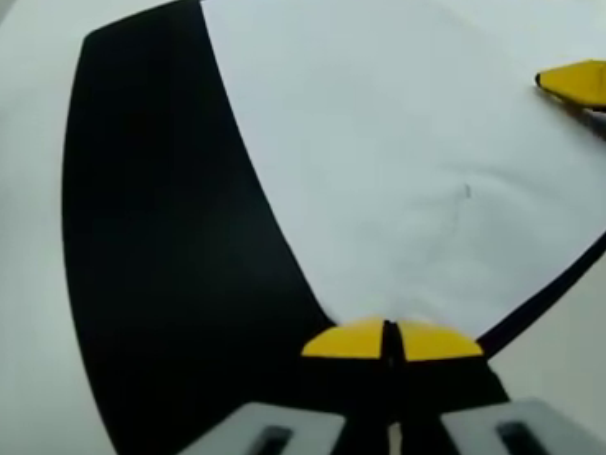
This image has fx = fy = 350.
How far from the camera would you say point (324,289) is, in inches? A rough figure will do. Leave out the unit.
5

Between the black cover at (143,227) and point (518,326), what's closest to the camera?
point (518,326)

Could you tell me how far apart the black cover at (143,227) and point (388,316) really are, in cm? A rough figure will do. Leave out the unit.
11

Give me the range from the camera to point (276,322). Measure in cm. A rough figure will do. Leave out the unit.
13

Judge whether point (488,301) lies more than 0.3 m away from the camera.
No.

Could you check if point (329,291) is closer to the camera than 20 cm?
Yes.

